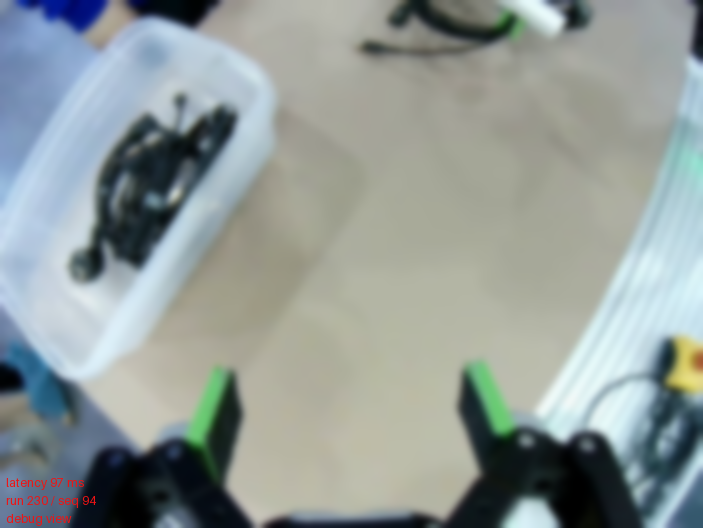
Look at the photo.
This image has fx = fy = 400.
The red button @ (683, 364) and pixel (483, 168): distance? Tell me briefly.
The distance is about 452 millimetres.
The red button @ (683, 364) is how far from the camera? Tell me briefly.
Looks like 446 millimetres.
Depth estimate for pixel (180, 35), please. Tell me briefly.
Its depth is about 310 millimetres.
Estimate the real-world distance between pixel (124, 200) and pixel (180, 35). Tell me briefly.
Estimated: 177 millimetres.
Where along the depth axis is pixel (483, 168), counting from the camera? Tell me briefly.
Approximately 397 millimetres.
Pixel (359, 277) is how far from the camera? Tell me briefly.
Approximately 396 millimetres.
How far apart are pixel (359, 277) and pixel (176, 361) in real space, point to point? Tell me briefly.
Around 219 millimetres, point to point.
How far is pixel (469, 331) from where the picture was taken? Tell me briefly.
It's 387 millimetres away.
